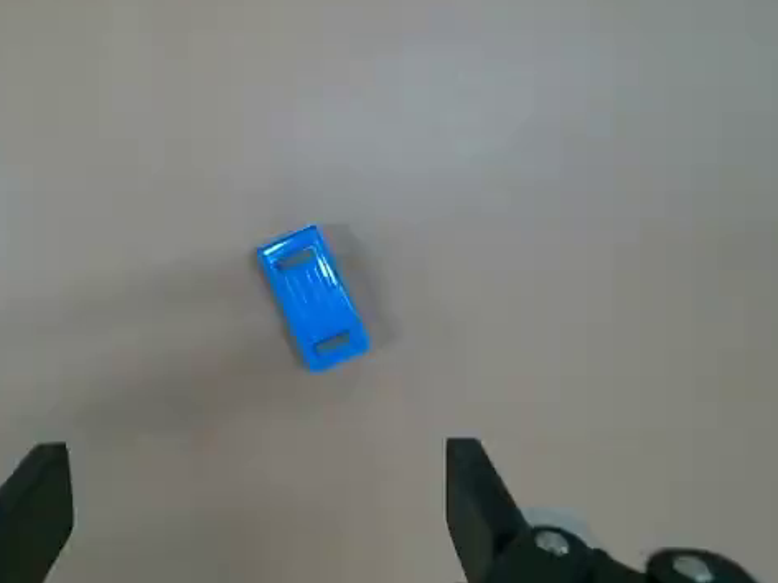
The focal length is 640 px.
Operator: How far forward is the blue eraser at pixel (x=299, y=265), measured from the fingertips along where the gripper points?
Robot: 13.5 inches ahead.
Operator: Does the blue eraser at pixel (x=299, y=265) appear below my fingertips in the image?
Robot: No.
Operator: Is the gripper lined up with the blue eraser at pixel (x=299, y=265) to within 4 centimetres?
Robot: yes
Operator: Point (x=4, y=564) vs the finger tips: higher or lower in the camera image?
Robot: In the camera image, point (x=4, y=564) appears lower than the finger tips.
